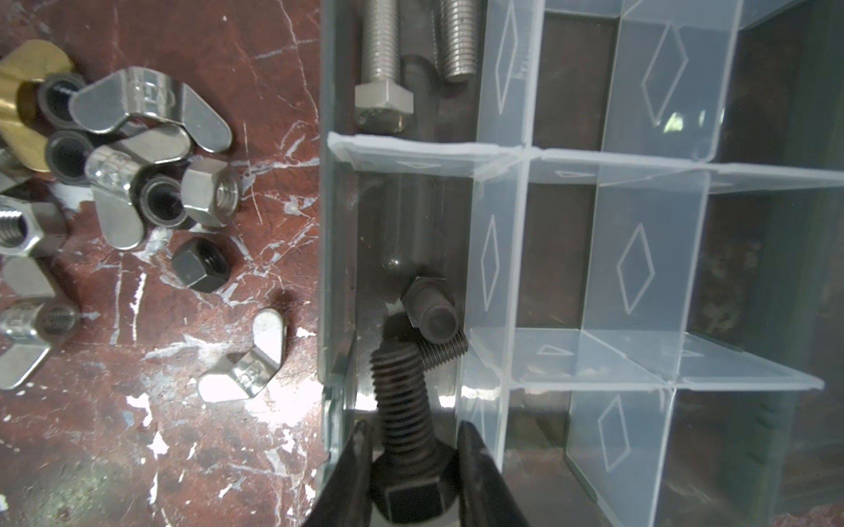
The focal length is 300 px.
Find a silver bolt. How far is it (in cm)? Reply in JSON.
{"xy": [458, 72], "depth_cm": 12.8}
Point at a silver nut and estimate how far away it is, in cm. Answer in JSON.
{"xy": [209, 183], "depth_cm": 11.9}
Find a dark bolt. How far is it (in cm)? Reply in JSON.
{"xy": [432, 313], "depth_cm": 11.5}
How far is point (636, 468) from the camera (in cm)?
12.3
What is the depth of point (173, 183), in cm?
12.8
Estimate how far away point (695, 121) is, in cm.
10.2
